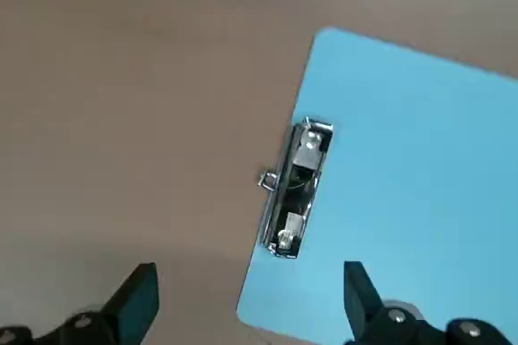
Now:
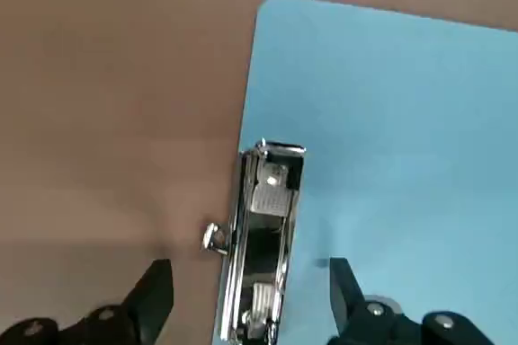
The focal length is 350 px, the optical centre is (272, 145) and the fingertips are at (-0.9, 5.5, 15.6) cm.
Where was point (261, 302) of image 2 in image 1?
[291, 226]
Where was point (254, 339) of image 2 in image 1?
[283, 249]
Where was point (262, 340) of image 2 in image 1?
[288, 250]
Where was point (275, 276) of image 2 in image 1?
[302, 208]
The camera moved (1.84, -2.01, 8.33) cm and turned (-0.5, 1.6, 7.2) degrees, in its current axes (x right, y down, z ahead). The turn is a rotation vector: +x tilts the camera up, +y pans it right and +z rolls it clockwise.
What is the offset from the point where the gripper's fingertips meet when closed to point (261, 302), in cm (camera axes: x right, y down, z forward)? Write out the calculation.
Same point in image 1: (291, 226)
Lens distortion: small
Corrected for the turn = (291, 226) rotated by (0.5, -1.6, -7.2) degrees = (291, 220)
Shift in y = 220 - 302 = -82 px
Pixels from centre = 220 - 145 = 75 px
Depth = (focal length * move down - pixels from centre * move ahead) / shift = (350 * (-2.01) - 75 * 8.33) / (-82) = (-703.5 - 624.75) / (-82) = -1328.25 / (-82) = 16.2 cm
Right of the camera = (x - centre x) * depth / focal length = (261 - 272) * 16.2 / 350 = -0.5 cm
Down from the camera = (y - centre y) * depth / focal length = (302 - 145) * 16.2 / 350 = 7.3 cm
Offset = (right, down, depth) - fingertips = (-0.5, 7.3, 16.2) - (-0.9, 5.5, 15.6) = (0.4, 1.8, 0.6) cm
Would the fingertips close on that exact spot? no
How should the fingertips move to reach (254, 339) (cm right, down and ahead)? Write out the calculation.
Same point in image 1: (283, 249)
Lens distortion: small
Corrected for the turn = (283, 249) rotated by (0.5, -1.6, -7.2) degrees = (286, 244)
Shift in y = 244 - 339 = -95 px
Pixels from centre = 244 - 145 = 99 px
Depth = (focal length * move down - pixels from centre * move ahead) / shift = (350 * (-2.01) - 99 * 8.33) / (-95) = (-703.5 - 824.67) / (-95) = -1528.17 / (-95) = 16.1 cm
Right of the camera = (x - centre x) * depth / focal length = (254 - 272) * 16.1 / 350 = -0.8 cm
Down from the camera = (y - centre y) * depth / focal length = (339 - 145) * 16.1 / 350 = 8.9 cm
Offset = (right, down, depth) - fingertips = (-0.8, 8.9, 16.1) - (-0.9, 5.5, 15.6) = (0.1, 3.4, 0.5) cm
Would the fingertips close on that exact spot? no
